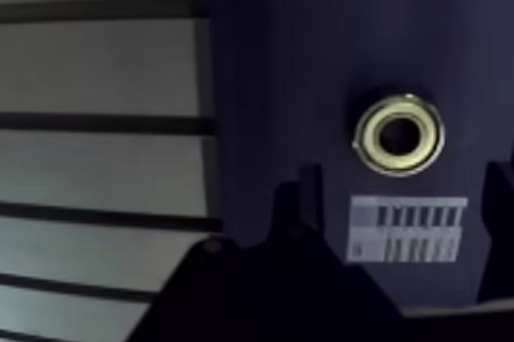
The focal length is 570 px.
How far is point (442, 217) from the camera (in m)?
0.238
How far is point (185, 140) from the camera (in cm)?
23.2
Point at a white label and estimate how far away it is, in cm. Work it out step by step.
Pixel: (410, 229)
Opposite edges: (349, 229), (462, 231)
Size in the image = √((462 - 349)² + (231 - 229)²) = 113 px
Real size ≈ 5.1 cm
Distance from the camera = focal length · real size / size in the image = 570 · 5.1 / 113 = 25.7 cm
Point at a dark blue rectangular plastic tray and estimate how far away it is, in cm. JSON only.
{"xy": [275, 24], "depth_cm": 20.2}
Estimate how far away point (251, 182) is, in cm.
23.2
